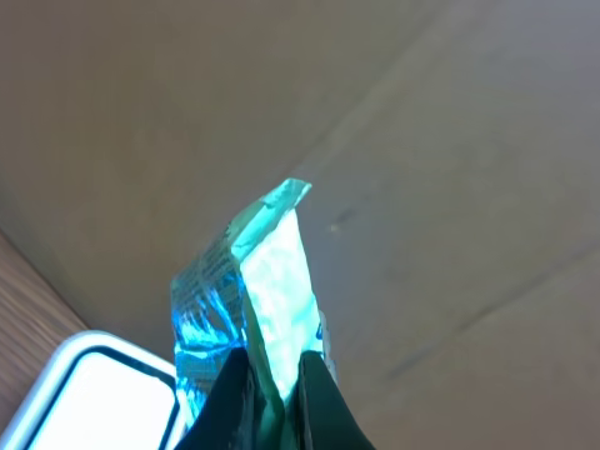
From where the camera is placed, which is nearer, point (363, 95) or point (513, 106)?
point (513, 106)

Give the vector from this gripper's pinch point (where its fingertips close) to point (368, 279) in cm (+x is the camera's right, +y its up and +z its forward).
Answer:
(4.6, 0.0, 16.6)

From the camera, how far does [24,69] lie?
1.018ft

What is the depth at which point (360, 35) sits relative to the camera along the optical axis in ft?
0.73

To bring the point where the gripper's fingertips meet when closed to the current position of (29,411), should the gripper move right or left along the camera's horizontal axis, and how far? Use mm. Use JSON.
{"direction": "left", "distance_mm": 139}

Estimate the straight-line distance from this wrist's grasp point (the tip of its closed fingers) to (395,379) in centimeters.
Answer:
20.3

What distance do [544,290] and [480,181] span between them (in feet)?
0.23

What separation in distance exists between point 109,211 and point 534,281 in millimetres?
299

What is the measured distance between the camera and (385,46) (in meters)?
0.22

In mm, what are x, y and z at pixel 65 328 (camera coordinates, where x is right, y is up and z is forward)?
(-194, -85, 328)

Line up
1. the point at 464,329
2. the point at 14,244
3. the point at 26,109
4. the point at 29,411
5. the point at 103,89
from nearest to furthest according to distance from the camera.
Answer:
the point at 29,411 < the point at 464,329 < the point at 103,89 < the point at 26,109 < the point at 14,244

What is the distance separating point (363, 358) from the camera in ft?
0.91

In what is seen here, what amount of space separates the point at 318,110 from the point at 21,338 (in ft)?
0.91

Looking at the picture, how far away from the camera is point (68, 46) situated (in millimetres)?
292

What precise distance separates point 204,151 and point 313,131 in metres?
0.08

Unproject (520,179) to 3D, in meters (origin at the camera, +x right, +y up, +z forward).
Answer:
(0.116, 0.024, 0.216)

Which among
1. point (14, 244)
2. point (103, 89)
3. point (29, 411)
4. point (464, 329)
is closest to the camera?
point (29, 411)

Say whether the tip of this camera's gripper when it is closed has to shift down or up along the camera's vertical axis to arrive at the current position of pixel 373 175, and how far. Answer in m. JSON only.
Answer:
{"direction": "up", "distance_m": 0.064}

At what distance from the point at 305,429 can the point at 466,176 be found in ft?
0.63

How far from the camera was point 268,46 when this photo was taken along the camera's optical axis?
0.791 ft

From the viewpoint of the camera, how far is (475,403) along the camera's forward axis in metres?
0.26

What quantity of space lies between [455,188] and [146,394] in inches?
8.59

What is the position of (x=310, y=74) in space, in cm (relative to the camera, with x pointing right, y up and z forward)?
(0.6, 8.8, 23.7)

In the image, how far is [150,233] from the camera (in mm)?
309

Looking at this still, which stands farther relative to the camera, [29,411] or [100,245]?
[100,245]

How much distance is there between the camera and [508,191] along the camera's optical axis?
0.22 metres

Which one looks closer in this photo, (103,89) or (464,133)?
(464,133)
